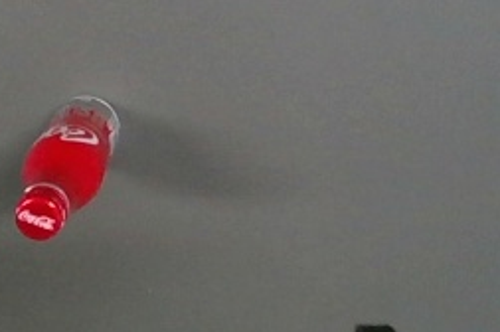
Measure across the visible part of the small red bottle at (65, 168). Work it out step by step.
Physical span ≈ 5.0 cm
Edge pixels: (28, 156), (102, 180)
Apparent span = √((102 − 28)² + (180 − 156)²) = 78 px
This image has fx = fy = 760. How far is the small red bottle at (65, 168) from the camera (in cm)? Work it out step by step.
Depth = focal length × physical span ÷ apparent span = 760 × 5.0 ÷ 78 = 48.7 cm
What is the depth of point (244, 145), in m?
0.619
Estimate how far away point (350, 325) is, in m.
0.652
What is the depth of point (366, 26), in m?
0.598
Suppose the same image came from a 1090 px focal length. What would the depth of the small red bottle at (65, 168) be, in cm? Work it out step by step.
Depth = focal length × physical span ÷ apparent span = 1090 × 5.0 ÷ 78 = 69.9 cm
